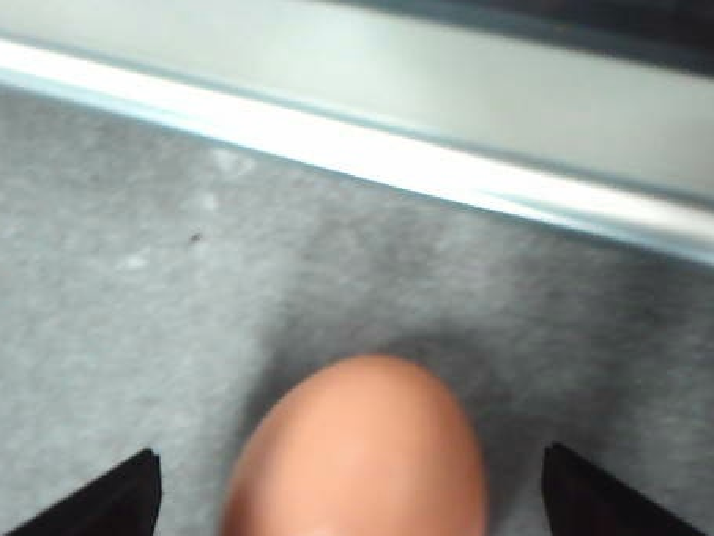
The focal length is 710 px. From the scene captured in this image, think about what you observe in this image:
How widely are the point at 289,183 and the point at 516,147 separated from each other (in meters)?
0.058

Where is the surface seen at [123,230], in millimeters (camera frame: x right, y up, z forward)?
(-51, 8, 155)

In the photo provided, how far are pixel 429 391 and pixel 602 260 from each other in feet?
0.156

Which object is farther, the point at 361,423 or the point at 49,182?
the point at 49,182

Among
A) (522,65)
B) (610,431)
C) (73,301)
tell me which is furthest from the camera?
(73,301)

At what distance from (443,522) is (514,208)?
2.03 inches

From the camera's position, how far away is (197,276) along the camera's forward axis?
0.150 metres

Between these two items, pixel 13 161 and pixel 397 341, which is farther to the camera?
pixel 13 161

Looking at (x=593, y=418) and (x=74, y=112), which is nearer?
(x=593, y=418)

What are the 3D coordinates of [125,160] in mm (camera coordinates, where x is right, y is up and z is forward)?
(-51, 24, 159)

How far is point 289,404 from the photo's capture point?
11.8 cm

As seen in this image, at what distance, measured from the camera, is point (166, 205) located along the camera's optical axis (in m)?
0.155

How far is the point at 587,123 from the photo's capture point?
99 millimetres

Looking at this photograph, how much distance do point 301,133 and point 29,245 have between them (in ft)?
0.245

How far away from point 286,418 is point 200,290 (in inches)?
1.76

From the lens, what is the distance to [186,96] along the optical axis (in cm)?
12.7

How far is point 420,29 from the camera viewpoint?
99 millimetres

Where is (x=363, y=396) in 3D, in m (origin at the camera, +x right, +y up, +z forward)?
(0.001, -0.021, 0.113)

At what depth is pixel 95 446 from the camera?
14.6cm

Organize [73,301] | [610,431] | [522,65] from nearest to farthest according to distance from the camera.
1. [522,65]
2. [610,431]
3. [73,301]

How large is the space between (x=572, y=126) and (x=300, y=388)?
6.0cm

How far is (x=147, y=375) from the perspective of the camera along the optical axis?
0.483 feet

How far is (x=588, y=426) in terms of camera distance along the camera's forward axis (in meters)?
0.132
